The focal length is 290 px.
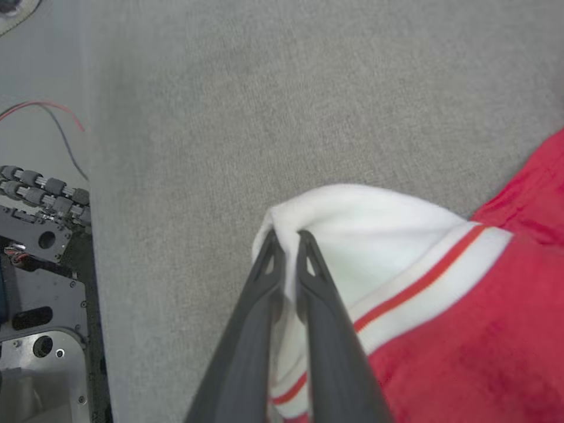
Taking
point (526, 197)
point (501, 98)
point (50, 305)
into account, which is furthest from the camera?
point (50, 305)

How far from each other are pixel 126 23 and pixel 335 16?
18.2 cm

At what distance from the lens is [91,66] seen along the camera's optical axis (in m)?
0.24

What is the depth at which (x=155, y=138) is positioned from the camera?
0.685ft

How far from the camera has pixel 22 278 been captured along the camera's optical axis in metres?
0.40

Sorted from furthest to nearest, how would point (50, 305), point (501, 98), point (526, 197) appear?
point (50, 305) → point (501, 98) → point (526, 197)

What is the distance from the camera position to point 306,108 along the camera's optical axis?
0.19 m

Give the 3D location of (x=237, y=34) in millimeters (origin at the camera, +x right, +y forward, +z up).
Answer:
(-35, 220, 137)

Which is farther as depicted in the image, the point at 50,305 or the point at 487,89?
the point at 50,305

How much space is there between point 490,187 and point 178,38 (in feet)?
0.82

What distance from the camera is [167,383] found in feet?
0.53

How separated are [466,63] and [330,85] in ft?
0.31

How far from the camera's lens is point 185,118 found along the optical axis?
208 mm

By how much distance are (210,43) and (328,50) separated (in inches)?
3.61

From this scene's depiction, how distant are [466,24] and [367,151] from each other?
5.13 inches

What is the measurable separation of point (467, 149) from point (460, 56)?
73 millimetres

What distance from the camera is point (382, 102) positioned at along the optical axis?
190 millimetres

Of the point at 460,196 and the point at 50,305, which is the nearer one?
the point at 460,196

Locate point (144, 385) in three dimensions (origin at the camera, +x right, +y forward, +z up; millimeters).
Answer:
(-81, 165, -102)

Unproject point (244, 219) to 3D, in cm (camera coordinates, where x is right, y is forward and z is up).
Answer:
(-2.3, 17.9, -0.5)

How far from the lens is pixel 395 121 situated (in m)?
0.18

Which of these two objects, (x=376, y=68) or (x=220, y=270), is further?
(x=376, y=68)

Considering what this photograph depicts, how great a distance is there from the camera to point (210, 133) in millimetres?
201
